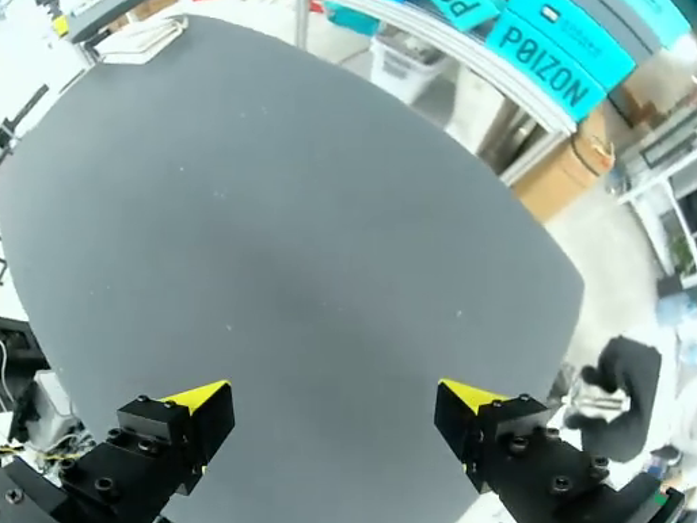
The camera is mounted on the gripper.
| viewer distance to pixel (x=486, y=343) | 333 mm |
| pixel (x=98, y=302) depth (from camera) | 270 mm |
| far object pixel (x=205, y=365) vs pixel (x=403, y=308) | Pixel (x=403, y=308) |
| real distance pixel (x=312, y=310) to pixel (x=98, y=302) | 294 mm |
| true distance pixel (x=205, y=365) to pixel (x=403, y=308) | 238 mm |
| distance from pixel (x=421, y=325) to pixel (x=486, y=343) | 98 mm |
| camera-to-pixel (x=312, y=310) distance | 313 mm |
